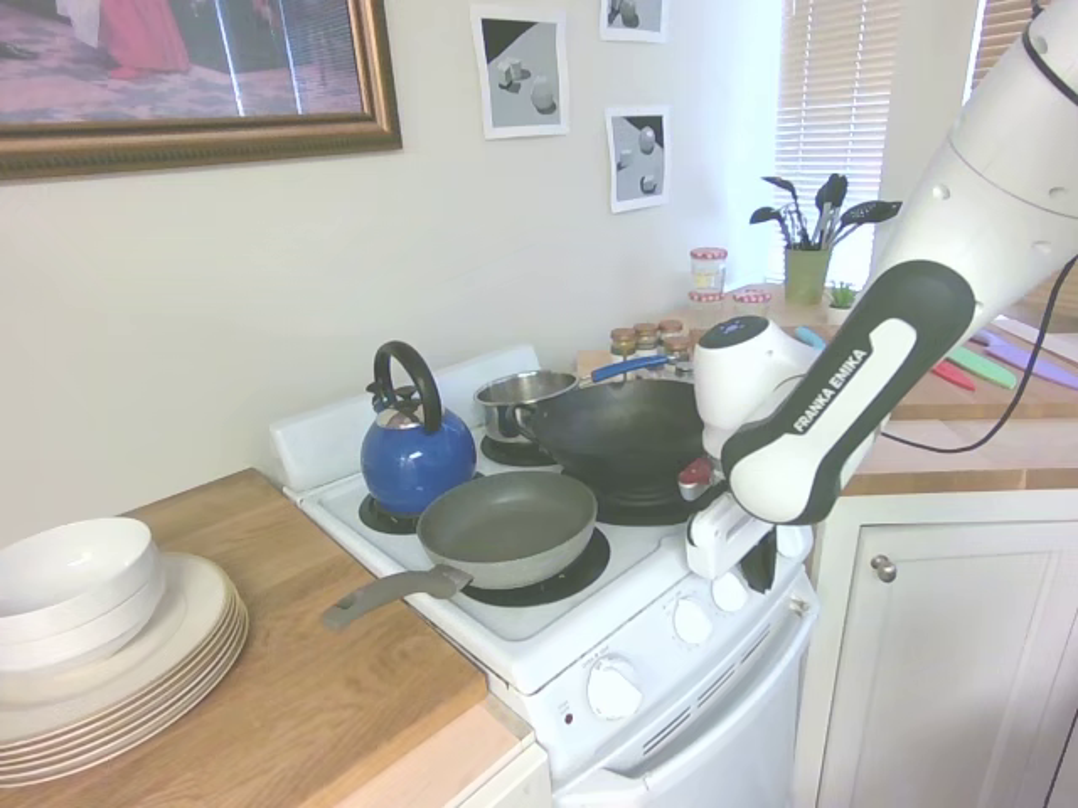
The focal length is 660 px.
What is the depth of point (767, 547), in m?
0.757
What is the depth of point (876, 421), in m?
0.465
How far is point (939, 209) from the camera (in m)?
0.415
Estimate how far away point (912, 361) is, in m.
0.433
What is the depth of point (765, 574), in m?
0.771
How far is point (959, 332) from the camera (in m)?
0.416
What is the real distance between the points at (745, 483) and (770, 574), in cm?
28.8
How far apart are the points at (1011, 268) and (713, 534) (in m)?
0.359
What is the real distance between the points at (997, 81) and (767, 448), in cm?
27.6
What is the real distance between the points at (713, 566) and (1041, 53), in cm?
49.2
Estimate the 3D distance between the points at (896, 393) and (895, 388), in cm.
0.4
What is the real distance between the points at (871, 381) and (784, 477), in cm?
10.4
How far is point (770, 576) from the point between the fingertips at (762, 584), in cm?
2.1
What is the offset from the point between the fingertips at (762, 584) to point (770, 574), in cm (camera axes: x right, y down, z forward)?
0.4, -1.6, -1.6
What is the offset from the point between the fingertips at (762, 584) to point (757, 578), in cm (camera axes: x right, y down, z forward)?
-1.4, -1.4, -2.3
